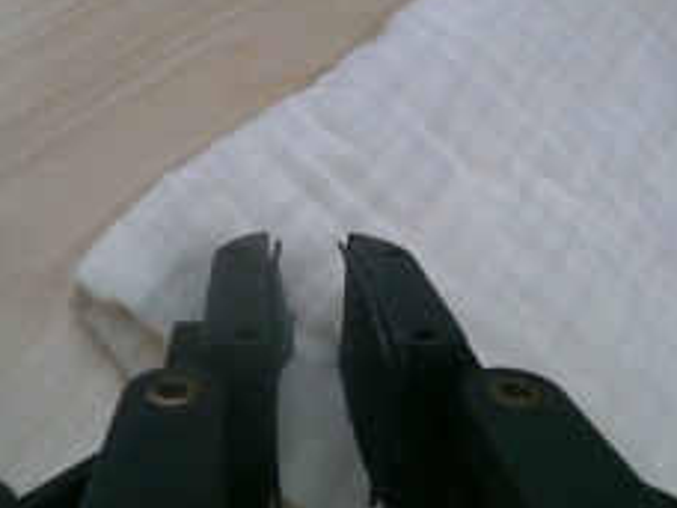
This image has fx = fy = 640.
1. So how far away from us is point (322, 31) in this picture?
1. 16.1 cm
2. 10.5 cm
1
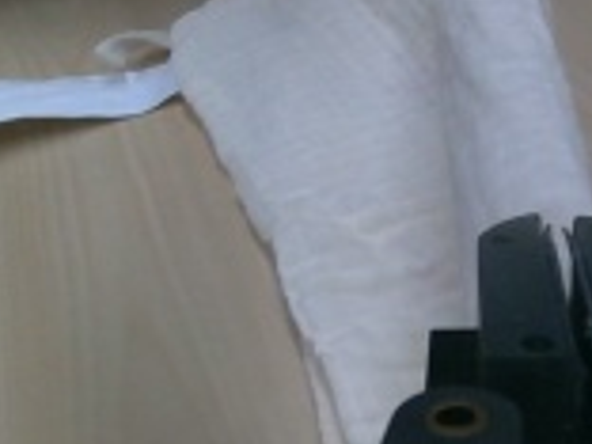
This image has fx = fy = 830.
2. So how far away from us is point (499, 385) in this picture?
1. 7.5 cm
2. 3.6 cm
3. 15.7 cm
1
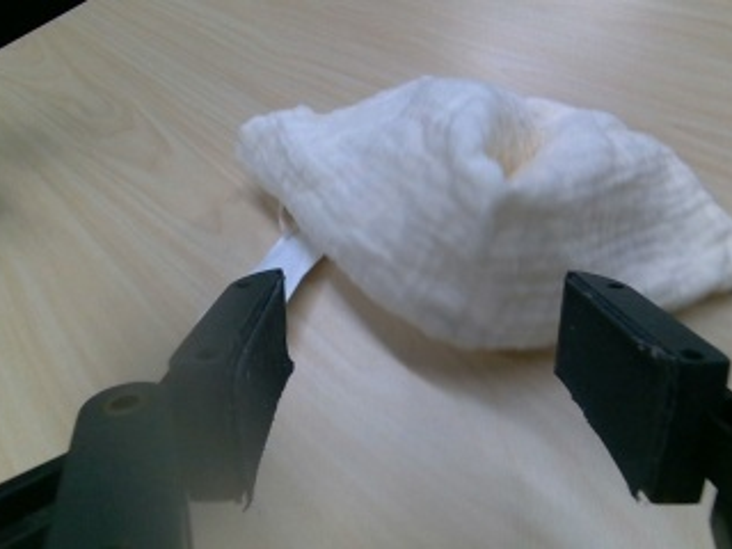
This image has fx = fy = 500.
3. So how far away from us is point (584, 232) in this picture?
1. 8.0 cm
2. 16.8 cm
2
